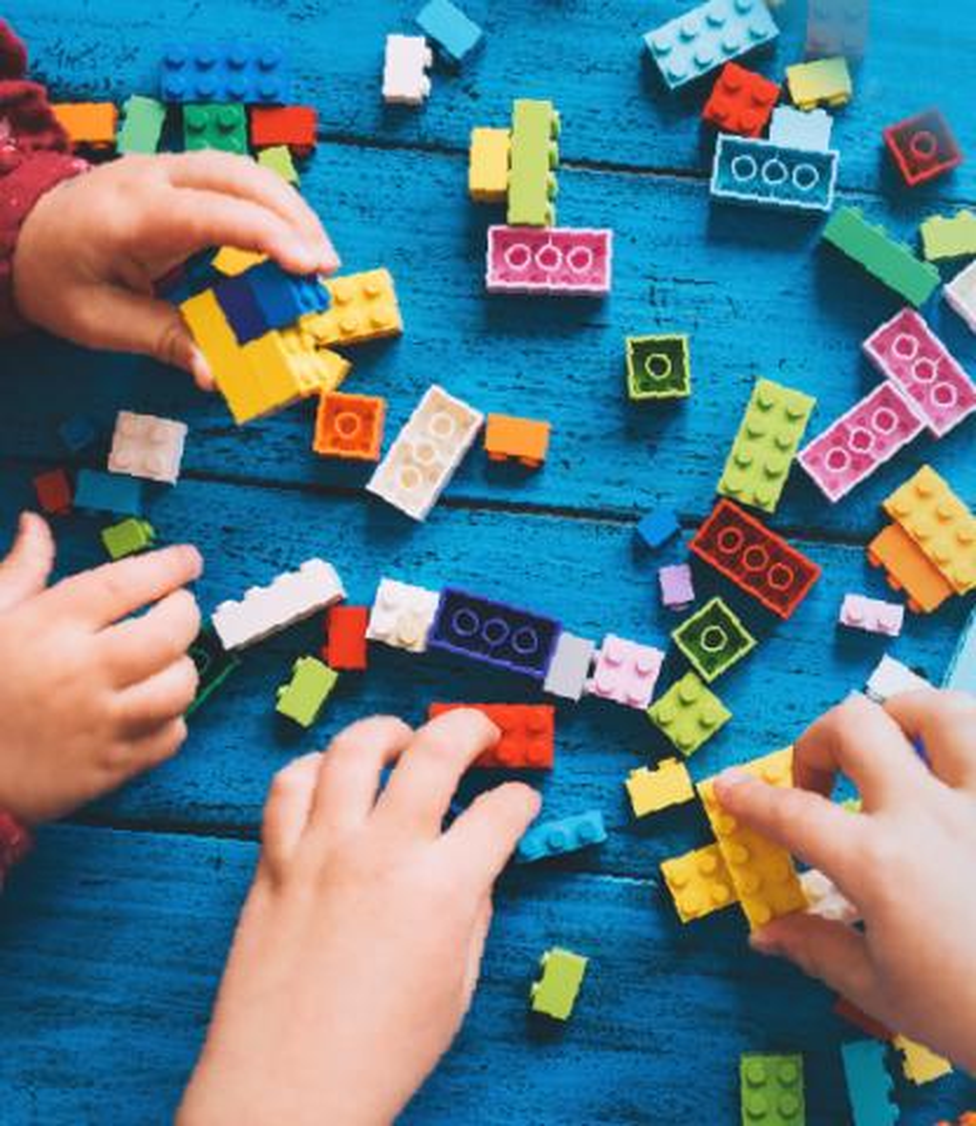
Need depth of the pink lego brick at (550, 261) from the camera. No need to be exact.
0.53 m
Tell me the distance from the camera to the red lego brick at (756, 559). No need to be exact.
0.52 m
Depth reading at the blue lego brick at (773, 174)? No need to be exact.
0.53 m
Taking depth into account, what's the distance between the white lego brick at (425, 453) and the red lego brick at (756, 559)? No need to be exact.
0.09 m
